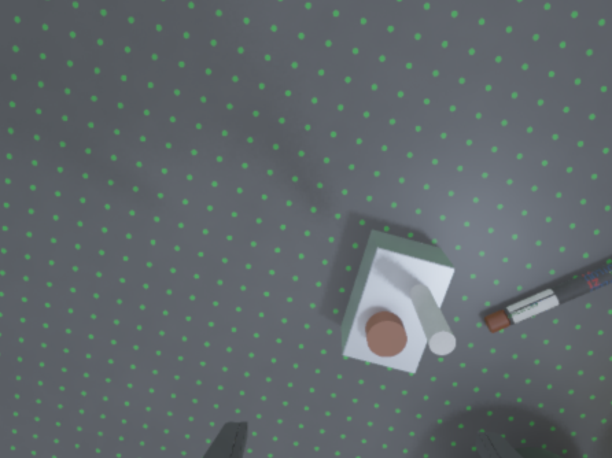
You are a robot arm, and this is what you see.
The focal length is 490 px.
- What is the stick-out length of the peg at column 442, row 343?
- About 5.0 centimeters
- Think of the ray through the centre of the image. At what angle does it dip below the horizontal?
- About 75 deg
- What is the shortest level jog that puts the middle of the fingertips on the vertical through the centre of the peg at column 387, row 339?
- About 2.2 centimeters
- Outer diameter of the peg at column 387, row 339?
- About 2.0 centimeters
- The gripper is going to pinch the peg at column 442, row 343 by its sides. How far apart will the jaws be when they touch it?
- About 1.0 centimeters
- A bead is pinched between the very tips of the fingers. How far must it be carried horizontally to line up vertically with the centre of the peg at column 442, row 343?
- About 3.5 centimeters
